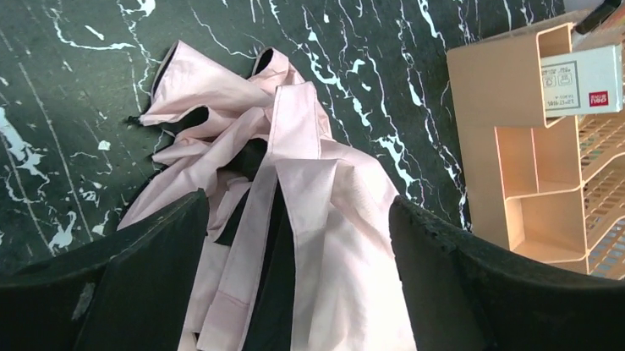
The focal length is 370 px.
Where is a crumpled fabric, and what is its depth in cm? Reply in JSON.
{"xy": [346, 199], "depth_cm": 17.6}
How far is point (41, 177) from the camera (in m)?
0.197
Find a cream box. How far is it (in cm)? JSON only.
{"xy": [581, 80], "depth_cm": 30.9}
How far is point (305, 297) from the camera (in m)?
0.151
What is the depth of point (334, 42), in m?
0.299
